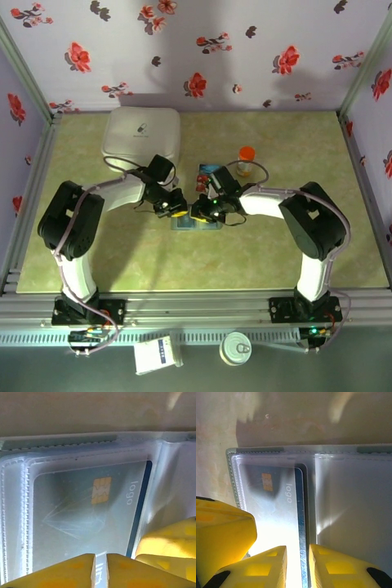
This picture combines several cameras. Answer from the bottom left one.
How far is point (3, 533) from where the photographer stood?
3.44 inches

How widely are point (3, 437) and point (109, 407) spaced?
41 millimetres

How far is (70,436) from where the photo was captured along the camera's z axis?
0.085 m

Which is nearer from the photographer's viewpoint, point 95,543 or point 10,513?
point 10,513

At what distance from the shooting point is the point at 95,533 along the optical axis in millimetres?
110

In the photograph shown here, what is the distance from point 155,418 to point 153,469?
2.4cm

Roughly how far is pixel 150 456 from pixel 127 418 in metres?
0.023

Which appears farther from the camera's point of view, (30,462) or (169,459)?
(169,459)

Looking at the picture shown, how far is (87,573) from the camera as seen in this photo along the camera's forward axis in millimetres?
75

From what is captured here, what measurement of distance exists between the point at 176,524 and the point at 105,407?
7.8 centimetres

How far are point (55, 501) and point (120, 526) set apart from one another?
41 mm

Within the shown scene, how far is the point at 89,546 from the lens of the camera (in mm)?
112

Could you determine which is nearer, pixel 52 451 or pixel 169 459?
pixel 52 451

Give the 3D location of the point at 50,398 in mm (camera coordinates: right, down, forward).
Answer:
(-16, -30, 76)

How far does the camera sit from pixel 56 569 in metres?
0.078

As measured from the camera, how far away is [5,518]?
8.5 centimetres

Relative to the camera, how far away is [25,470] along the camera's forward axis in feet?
0.258

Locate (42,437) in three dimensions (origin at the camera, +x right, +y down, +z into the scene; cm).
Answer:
(-1.9, -1.8, 8.0)

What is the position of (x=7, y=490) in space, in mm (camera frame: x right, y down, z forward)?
(-31, 0, 79)

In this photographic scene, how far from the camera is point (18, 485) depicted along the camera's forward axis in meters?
0.080

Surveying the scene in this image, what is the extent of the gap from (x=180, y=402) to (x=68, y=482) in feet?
0.215
